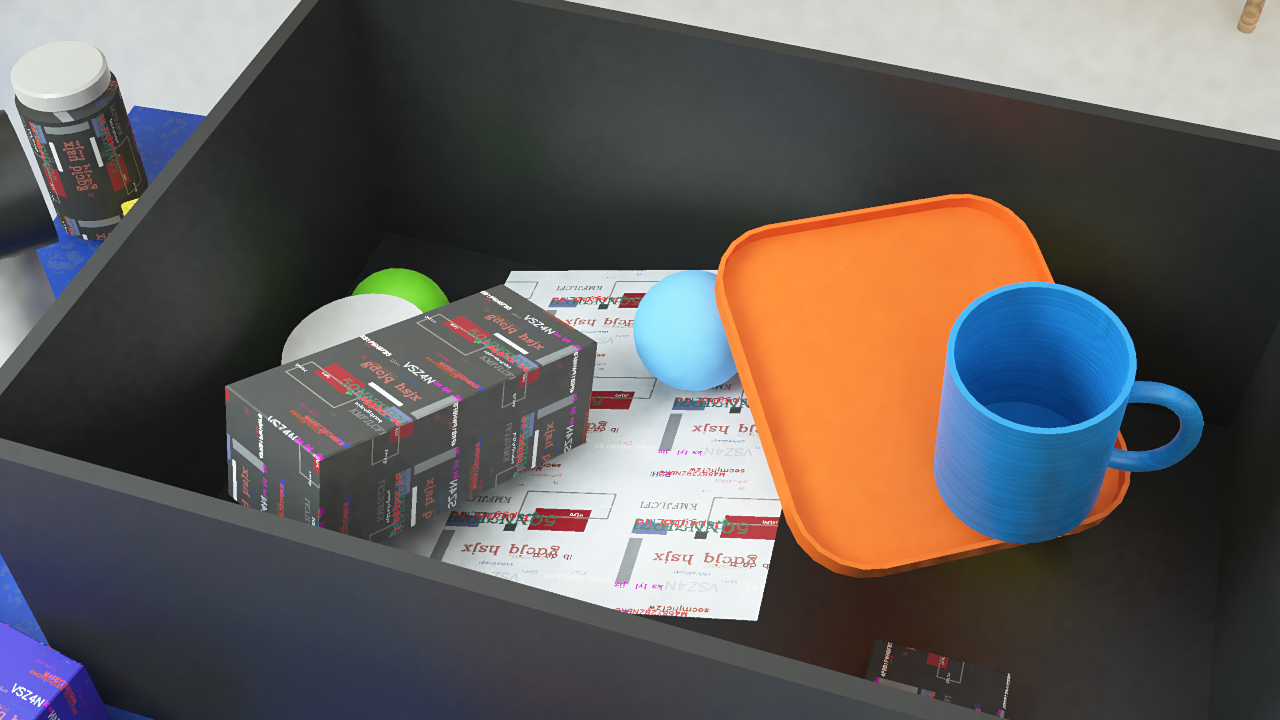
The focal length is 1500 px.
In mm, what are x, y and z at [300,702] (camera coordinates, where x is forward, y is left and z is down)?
(736, 167, 168)

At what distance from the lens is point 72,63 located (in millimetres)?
986

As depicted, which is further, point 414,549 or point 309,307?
point 309,307

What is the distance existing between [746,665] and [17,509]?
0.342m

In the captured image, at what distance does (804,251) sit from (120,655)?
41.5 centimetres

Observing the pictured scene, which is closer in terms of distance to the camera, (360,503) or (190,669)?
(360,503)

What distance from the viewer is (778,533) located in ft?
2.929

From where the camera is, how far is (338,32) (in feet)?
3.011

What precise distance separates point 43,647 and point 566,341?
0.307 m

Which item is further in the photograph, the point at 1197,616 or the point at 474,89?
the point at 474,89

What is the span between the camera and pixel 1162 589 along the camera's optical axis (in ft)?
2.849

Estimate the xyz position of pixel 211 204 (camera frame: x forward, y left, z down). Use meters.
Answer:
(0.818, 0.234, -0.085)

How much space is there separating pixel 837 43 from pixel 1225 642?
1.738 meters

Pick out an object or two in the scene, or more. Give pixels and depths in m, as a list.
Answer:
- tray (869, 369): 0.789 m
- jar (79, 135): 0.987 m

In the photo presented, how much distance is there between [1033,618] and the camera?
2.804ft

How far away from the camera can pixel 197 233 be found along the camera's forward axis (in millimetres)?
811

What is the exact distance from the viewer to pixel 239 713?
0.769 meters

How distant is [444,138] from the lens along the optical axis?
98.3 cm
